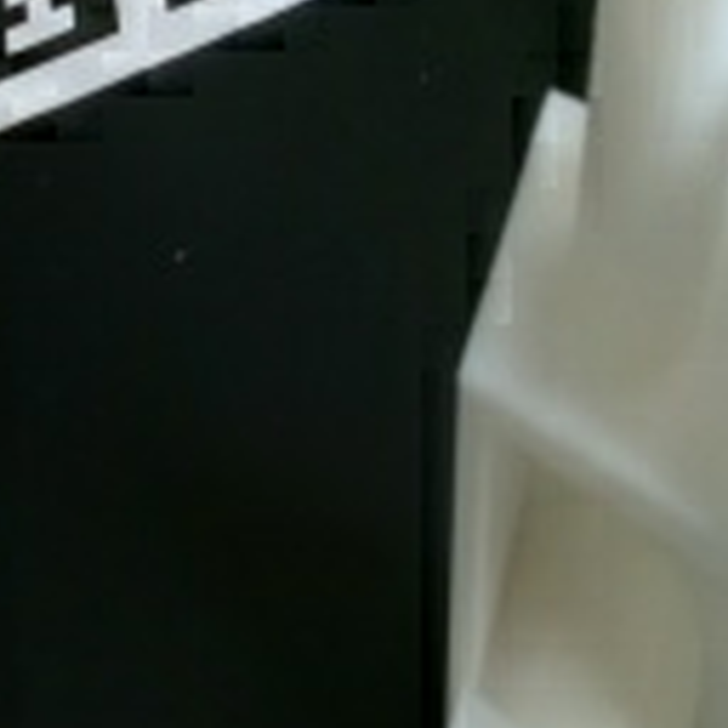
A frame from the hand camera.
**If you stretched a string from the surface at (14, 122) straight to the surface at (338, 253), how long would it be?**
3.6 inches.

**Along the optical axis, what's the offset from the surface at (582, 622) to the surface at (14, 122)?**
3.8 inches.

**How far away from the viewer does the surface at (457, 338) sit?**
7.7 inches.

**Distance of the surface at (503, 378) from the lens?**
4.0 inches.

